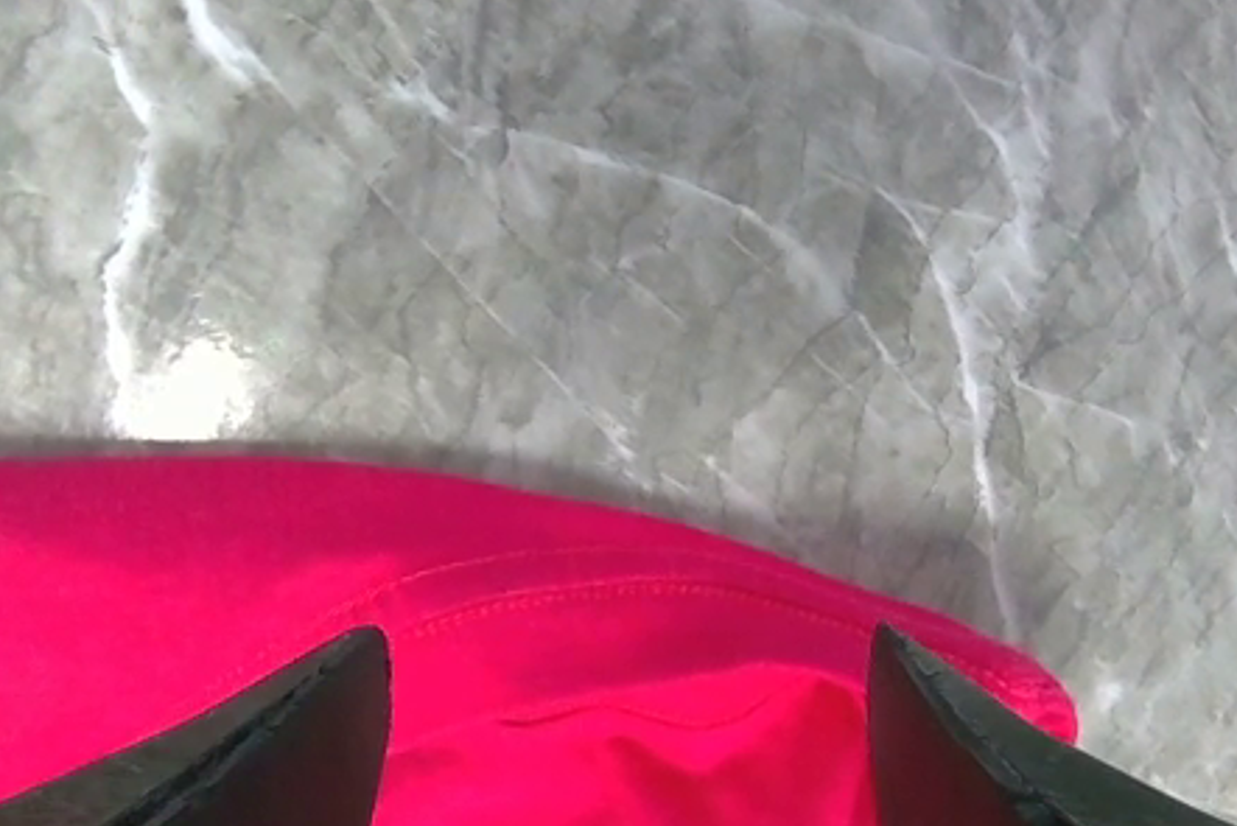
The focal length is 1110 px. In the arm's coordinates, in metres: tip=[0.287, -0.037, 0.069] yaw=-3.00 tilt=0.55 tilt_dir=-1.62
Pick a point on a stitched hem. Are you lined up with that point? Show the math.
Stitched hem: pixel (670, 600)
Spot straight below the gripper: (602, 528)
Gap right in the image ≈ 0.011 m
Gap up in the image ≈ -0.012 m
Image right, in the arm's axes = (cos(yaw), sin(yaw)) = (cos(-3.00), sin(-3.00)) = (-0.990, -0.141)
Image up, in the arm's axes = (-sin(yaw), cos(yaw)) = (0.141, -0.990)
Move = gap right · image right + gap up · image up = 0.011 · (-0.990, -0.141) + (-0.012) · (0.141, -0.990) = (-0.013, 0.010) m
New position = tip + move = (0.287, -0.037) + (-0.013, 0.010) = (0.274, -0.027) m
Length of the move = √((-0.013)² + 0.010²) = 0.016 m
Lined up (within 0.02 m)? 0.016 < 0.02, so yes
